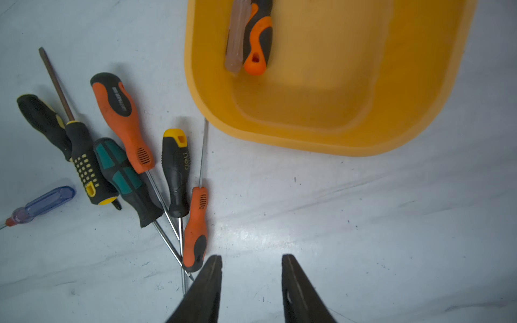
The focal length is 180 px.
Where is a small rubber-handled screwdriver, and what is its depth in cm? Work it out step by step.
Position in the image: (259, 27)
Edge pixels: (244, 36), (272, 38)
Size in the image = √((272 − 244)² + (38 − 36)²) = 28 px
Real size ≈ 2.4 cm
Distance from the camera = focal length × real size ÷ size in the image = 180 × 2.4 ÷ 28 = 15.4 cm
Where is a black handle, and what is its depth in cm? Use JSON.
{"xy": [44, 119], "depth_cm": 20.0}
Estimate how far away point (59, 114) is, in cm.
22.0
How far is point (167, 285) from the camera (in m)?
0.220
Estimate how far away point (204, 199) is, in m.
0.193
